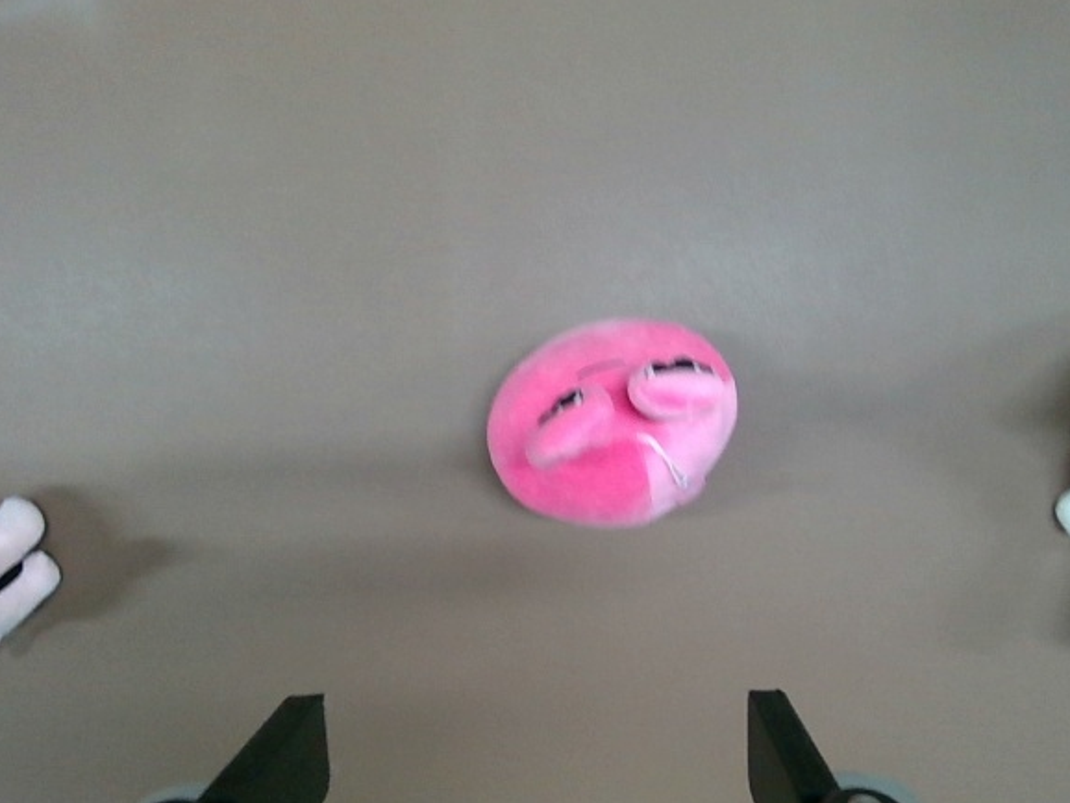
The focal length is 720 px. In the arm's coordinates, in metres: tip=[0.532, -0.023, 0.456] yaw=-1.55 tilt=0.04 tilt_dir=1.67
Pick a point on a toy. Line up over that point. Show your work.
Toy: pixel (600, 439)
Spot straight below the gripper: (590, 448)
Offset right in the picture ≈ 0.010 m
Offset up in the picture ≈ 0.023 m
Picture right, in the arm's axes = (cos(yaw), sin(yaw)) = (cos(-1.55), sin(-1.55)) = (0.021, -1.000)
Picture up, in the arm's axes = (-sin(yaw), cos(yaw)) = (1.000, 0.021)
Move = offset right × picture right + offset up × picture up = 0.010 × (0.021, -1.000) + 0.023 × (1.000, 0.021) = (0.023, -0.010) m
Target = tip + move = (0.532, -0.023) + (0.023, -0.010) = (0.555, -0.033) m
Length of the move = √(0.023² + (-0.010)²) = 0.025 m
Lined up to begin with (within 0.02 m)? 0.025 ≥ 0.02, so no
